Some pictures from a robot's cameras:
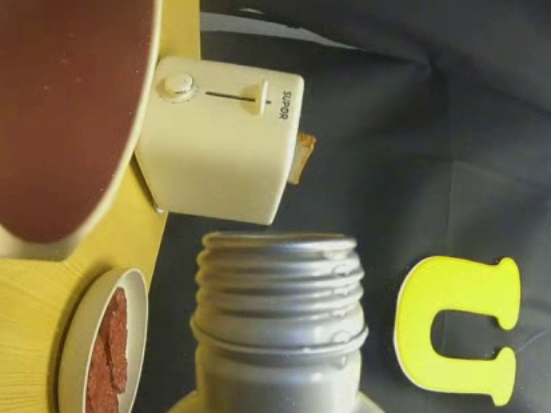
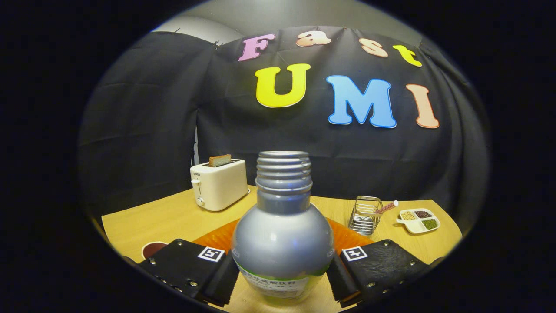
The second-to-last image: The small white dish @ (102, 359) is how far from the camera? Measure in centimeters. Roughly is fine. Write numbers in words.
thirty-six centimetres
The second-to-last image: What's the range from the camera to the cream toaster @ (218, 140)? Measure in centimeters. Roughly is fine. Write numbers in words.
forty-one centimetres
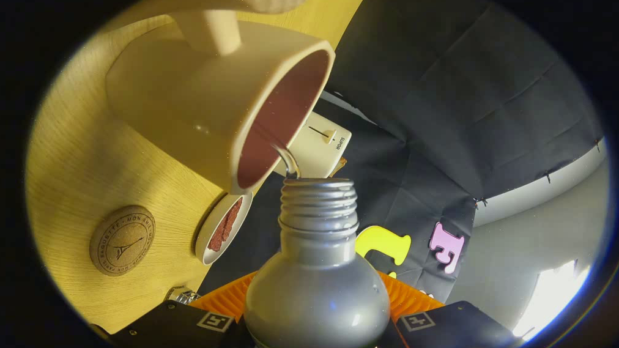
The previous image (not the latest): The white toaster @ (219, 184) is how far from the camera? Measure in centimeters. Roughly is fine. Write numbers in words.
forty-four centimetres
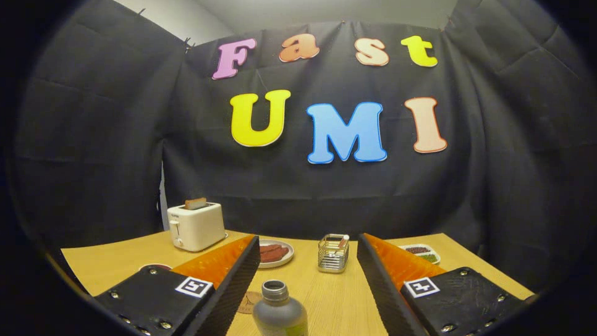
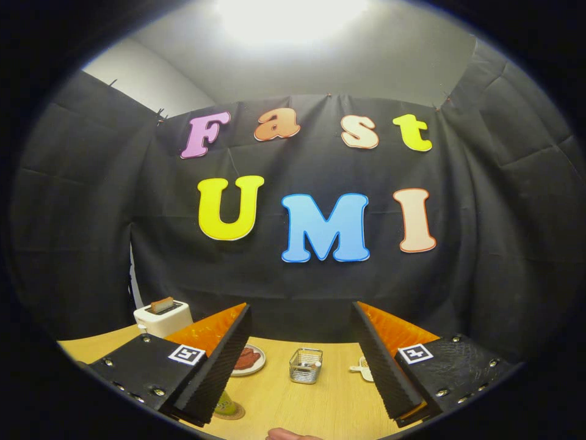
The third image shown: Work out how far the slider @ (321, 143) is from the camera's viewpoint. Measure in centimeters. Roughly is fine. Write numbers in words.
forty-four centimetres
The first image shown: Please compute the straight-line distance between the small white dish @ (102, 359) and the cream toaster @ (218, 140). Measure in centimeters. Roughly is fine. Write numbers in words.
twenty-six centimetres
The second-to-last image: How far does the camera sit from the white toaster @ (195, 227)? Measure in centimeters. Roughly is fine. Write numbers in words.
fifty-nine centimetres
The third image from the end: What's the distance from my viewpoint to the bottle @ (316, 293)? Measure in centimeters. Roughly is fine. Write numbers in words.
six centimetres
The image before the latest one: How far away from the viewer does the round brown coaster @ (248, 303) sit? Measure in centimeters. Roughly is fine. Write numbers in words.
thirty-one centimetres
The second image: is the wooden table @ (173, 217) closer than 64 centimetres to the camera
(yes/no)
yes
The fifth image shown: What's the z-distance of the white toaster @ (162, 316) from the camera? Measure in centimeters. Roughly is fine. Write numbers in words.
forty-six centimetres
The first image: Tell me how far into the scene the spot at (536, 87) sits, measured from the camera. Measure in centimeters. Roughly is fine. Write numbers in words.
one hundred five centimetres
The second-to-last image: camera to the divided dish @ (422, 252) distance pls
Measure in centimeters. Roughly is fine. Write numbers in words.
forty-seven centimetres
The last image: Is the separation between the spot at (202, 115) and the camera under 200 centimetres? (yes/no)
yes
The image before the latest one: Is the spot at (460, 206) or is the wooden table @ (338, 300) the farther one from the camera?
the spot at (460, 206)
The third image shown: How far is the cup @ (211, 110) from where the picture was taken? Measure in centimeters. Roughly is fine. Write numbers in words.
five centimetres
